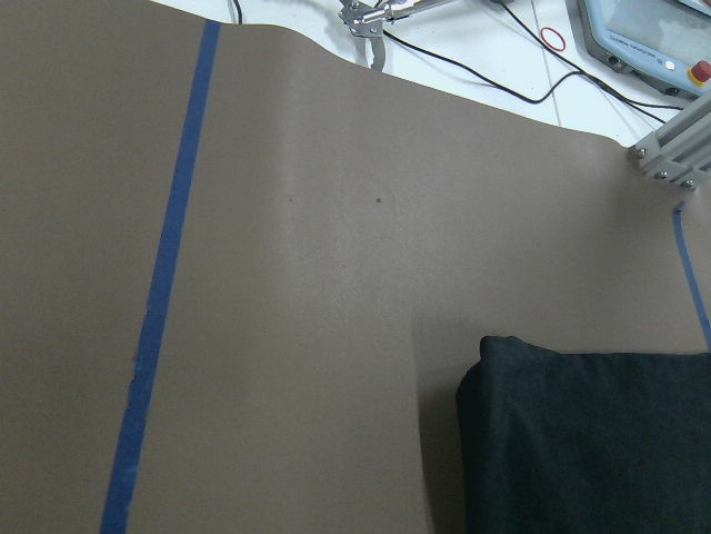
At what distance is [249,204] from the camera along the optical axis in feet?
0.98

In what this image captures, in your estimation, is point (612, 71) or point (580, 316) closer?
point (580, 316)

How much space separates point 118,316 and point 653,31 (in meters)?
0.85

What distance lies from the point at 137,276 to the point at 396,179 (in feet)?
0.58

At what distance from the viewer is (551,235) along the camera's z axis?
0.38m

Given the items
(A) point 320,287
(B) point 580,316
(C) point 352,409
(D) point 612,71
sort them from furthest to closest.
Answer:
(D) point 612,71, (B) point 580,316, (A) point 320,287, (C) point 352,409

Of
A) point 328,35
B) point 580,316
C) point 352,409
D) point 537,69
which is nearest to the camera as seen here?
point 352,409

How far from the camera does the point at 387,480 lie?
26.2cm

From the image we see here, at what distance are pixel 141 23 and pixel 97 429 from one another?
0.25 metres

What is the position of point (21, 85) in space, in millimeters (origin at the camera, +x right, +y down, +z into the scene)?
(-182, -101, 280)

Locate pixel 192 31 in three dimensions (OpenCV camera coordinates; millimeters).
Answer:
(-107, -156, 339)

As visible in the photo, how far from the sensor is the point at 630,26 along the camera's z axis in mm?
749

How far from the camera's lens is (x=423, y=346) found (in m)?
0.30

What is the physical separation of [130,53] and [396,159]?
0.18 metres

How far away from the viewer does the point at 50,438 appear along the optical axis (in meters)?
0.22

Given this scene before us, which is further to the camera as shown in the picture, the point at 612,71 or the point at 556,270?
the point at 612,71

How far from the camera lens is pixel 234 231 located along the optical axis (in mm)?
289

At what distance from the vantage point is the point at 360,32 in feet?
1.76

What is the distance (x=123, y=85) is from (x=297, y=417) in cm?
21.6

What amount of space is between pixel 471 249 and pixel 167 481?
227mm

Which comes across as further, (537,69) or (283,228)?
(537,69)

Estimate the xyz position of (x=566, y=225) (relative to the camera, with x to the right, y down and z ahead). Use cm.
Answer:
(15.9, -3.4, 39.2)

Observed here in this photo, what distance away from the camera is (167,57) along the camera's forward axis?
12.72 inches
